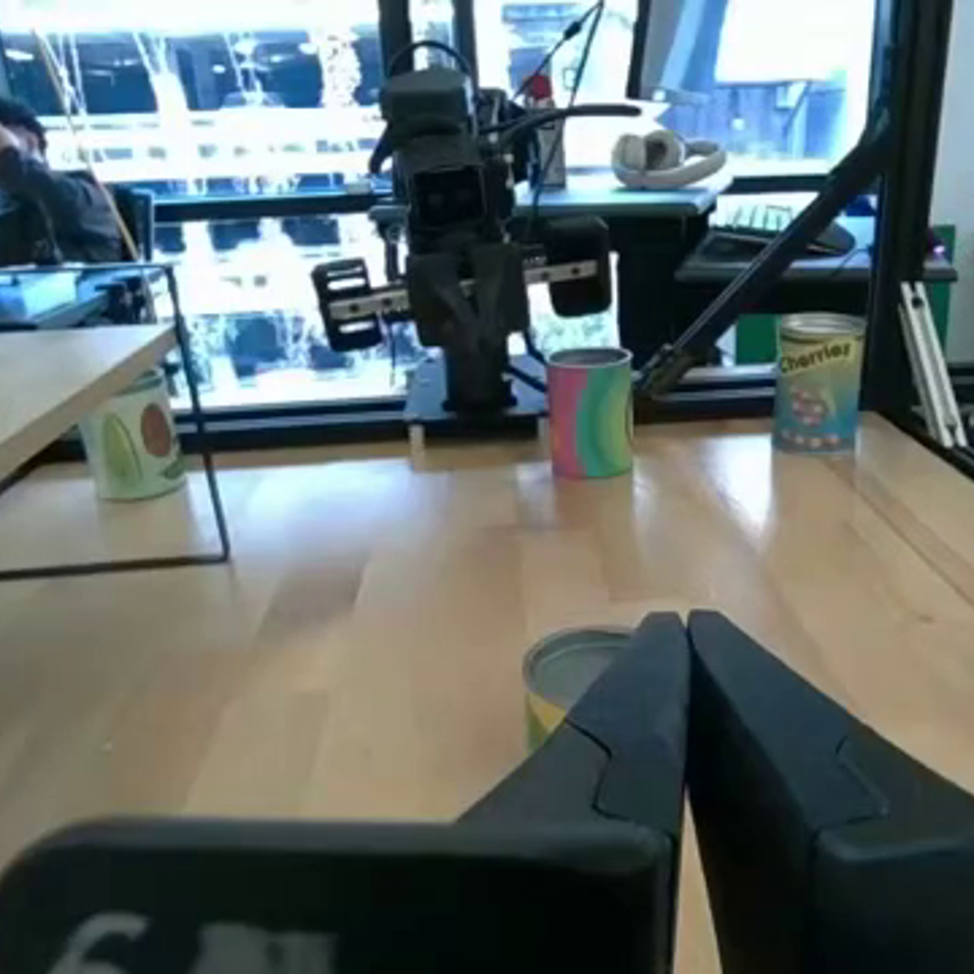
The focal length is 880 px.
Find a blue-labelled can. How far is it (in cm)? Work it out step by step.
Position in the image: (818, 336)
Edges: (815, 449), (823, 314)
Apparent size = sqrt((823 - 815)**2 + (449 - 314)**2) = 135 px
Actual size ~ 10.4 cm
Distance from the camera = focal length * actual size / apparent size = 880 * 10.4 / 135 = 67.8 cm
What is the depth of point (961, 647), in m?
0.434
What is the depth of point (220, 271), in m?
2.743
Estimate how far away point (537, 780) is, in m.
0.064
